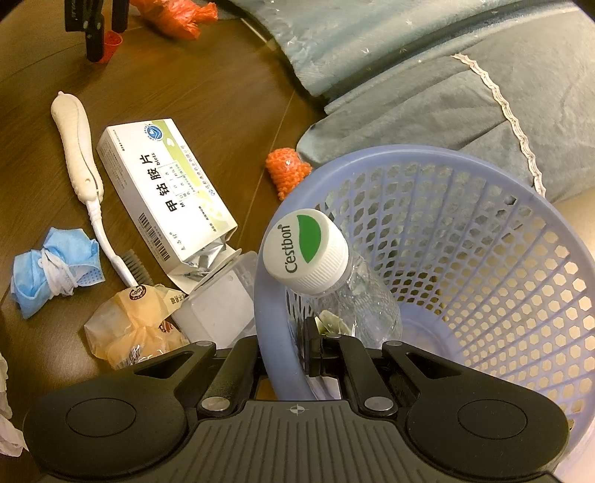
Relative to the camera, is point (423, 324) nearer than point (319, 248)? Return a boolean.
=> false
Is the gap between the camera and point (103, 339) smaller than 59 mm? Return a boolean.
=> false
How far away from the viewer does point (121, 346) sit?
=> Looks like 133 mm.
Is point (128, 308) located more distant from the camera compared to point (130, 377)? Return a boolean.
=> true
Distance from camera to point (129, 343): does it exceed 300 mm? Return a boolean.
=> false
